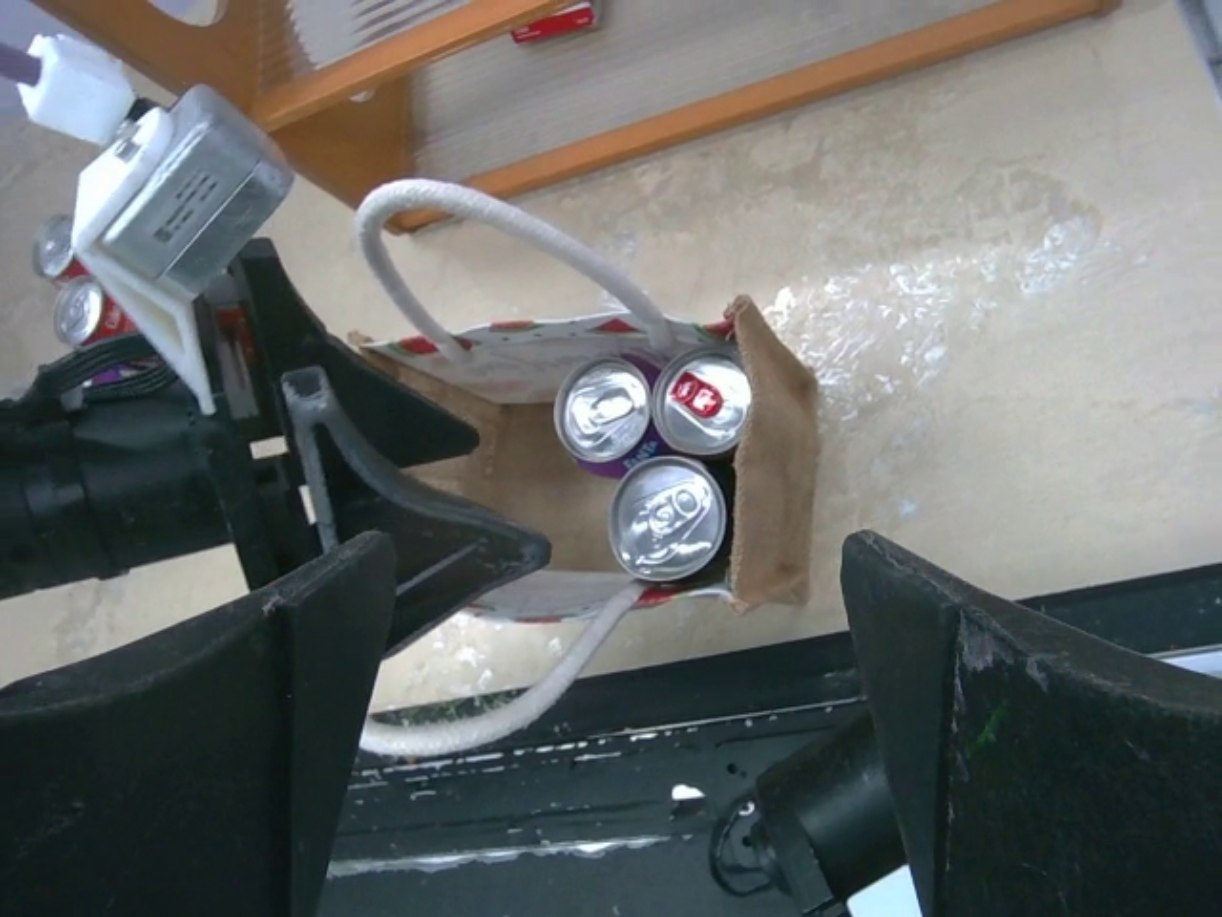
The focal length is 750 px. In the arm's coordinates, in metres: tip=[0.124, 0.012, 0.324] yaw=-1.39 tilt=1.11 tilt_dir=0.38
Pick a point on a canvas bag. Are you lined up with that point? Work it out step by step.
Canvas bag: pixel (493, 373)
Spot straight below the gripper: (828, 582)
Offset right in the image ≈ -0.176 m
Offset up in the image ≈ 0.124 m
Image right, in the arm's axes = (cos(yaw), sin(yaw)) = (cos(-1.39), sin(-1.39)) = (0.180, -0.984)
Image up, in the arm's axes = (-sin(yaw), cos(yaw)) = (0.984, 0.180)
Move = offset right · image right + offset up · image up = -0.176 · (0.180, -0.984) + 0.124 · (0.984, 0.180) = (0.090, 0.196) m
Target = tip + move = (0.124, 0.012) + (0.090, 0.196) = (0.214, 0.208) m
Distance to move = √(0.090² + 0.196²) = 0.216 m
Lined up (within 0.02 m)? 0.216 ≥ 0.02, so no
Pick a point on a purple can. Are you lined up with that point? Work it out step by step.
Purple can: pixel (604, 425)
Spot straight below the gripper: (828, 582)
Offset right in the image ≈ -0.091 m
Offset up in the image ≈ 0.077 m
Image right, in the arm's axes = (cos(yaw), sin(yaw)) = (cos(-1.39), sin(-1.39)) = (0.180, -0.984)
Image up, in the arm's axes = (-sin(yaw), cos(yaw)) = (0.984, 0.180)
Move = offset right · image right + offset up · image up = -0.091 · (0.180, -0.984) + 0.077 · (0.984, 0.180) = (0.059, 0.103) m
Target = tip + move = (0.124, 0.012) + (0.059, 0.103) = (0.183, 0.115) m
Distance to move = √(0.059² + 0.103²) = 0.119 m
Lined up (within 0.02 m)? 0.119 ≥ 0.02, so no
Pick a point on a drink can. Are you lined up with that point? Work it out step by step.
Drink can: pixel (701, 392)
Spot straight below the gripper: (828, 582)
Offset right in the image ≈ -0.034 m
Offset up in the image ≈ 0.082 m
Image right, in the arm's axes = (cos(yaw), sin(yaw)) = (cos(-1.39), sin(-1.39)) = (0.180, -0.984)
Image up, in the arm's axes = (-sin(yaw), cos(yaw)) = (0.984, 0.180)
Move = offset right · image right + offset up · image up = -0.034 · (0.180, -0.984) + 0.082 · (0.984, 0.180) = (0.075, 0.048) m
Target = tip + move = (0.124, 0.012) + (0.075, 0.048) = (0.199, 0.060) m
Distance to move = √(0.075² + 0.048²) = 0.089 m
Lined up (within 0.02 m)? 0.089 ≥ 0.02, so no
